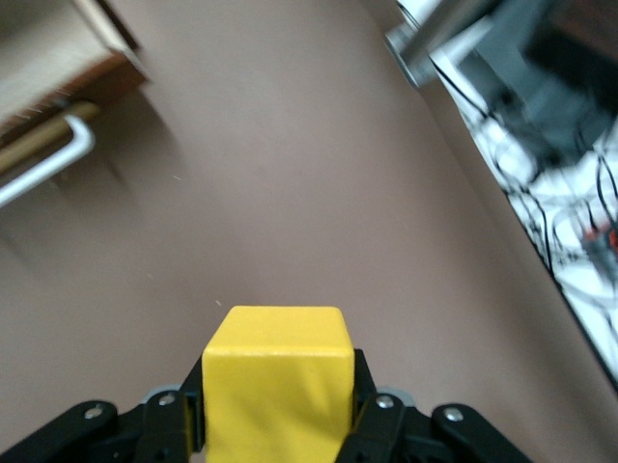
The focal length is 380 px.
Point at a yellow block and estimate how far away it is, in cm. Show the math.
Pixel: (277, 364)
Endpoints: (204, 384), (352, 384)
Apparent span = 352 − 204 = 148 px
Physical span ≈ 5.1 cm
Depth = focal length × physical span / apparent span = 380 × 5.1 / 148 = 13.1 cm
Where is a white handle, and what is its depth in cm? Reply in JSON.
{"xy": [82, 142], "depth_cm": 37.0}
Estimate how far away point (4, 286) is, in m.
0.507
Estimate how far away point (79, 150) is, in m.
0.370
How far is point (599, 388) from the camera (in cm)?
61.9
